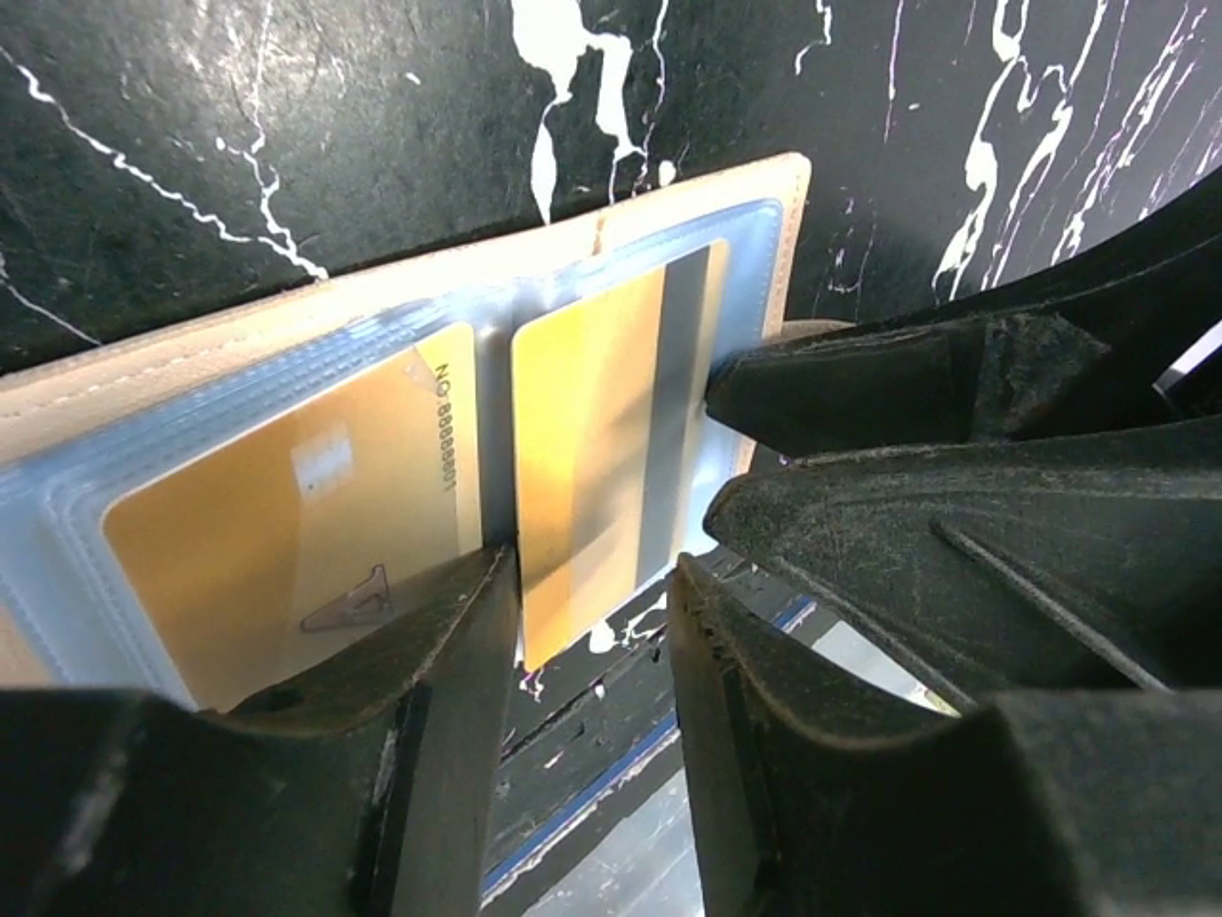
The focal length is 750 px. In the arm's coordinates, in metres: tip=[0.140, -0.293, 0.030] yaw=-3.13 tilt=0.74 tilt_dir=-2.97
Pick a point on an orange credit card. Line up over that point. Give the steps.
Orange credit card: pixel (592, 421)
Where the gripper would land: (567, 539)
Error right in the image ≈ 0.008 m
Error up in the image ≈ 0.026 m
Image right, in the arm's axes = (cos(yaw), sin(yaw)) = (cos(-3.13), sin(-3.13)) = (-1.000, -0.012)
Image up, in the arm's axes = (-sin(yaw), cos(yaw)) = (0.012, -1.000)
Move = error right · image right + error up · image up = 0.008 · (-1.000, -0.012) + 0.026 · (0.012, -1.000) = (-0.008, -0.026) m
Target = tip + move = (0.140, -0.293) + (-0.008, -0.026) = (0.132, -0.319) m
Distance to move = √((-0.008)² + (-0.026)²) = 0.027 m
Lined up to begin with (within 0.02 m)? 0.027 ≥ 0.02, so no
